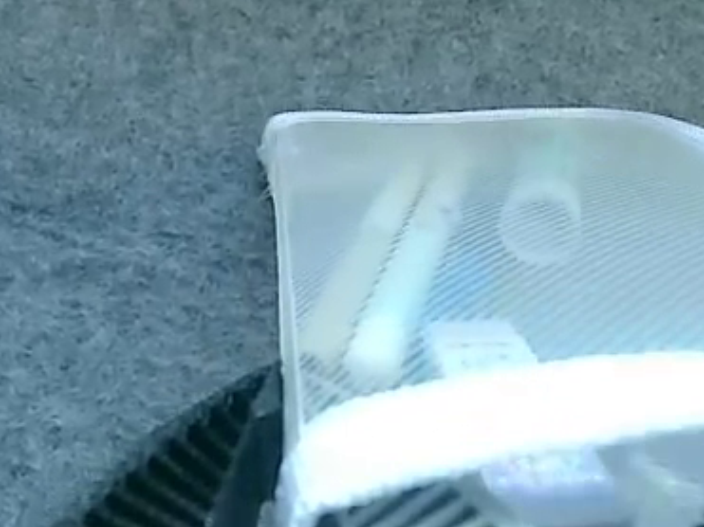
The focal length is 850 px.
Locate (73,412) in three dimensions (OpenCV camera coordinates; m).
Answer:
(-0.086, 0.046, 0.262)

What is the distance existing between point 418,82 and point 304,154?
4.8 cm

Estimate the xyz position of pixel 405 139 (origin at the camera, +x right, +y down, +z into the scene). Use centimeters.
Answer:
(1.8, -4.1, 28.6)

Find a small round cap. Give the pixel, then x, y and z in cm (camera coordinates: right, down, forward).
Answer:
(539, 215), at (5.9, -1.5, 27.2)

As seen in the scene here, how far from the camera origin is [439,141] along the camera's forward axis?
286 mm

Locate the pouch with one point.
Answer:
[596,266]

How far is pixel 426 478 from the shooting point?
0.102 meters

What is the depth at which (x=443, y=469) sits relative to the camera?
0.101 metres

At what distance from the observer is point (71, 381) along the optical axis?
10.40 inches

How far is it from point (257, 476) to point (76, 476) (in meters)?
0.158

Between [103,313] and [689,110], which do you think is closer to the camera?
[103,313]

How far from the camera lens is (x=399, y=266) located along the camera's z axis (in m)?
0.258

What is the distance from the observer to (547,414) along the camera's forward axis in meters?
0.100

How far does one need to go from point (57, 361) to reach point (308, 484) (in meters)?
0.185

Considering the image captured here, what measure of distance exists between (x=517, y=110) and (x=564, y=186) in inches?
1.33

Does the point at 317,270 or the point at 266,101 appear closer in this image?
the point at 317,270

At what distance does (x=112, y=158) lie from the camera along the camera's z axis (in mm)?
285

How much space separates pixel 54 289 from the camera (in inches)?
10.70

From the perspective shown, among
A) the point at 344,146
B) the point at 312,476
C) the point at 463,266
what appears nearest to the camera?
the point at 312,476
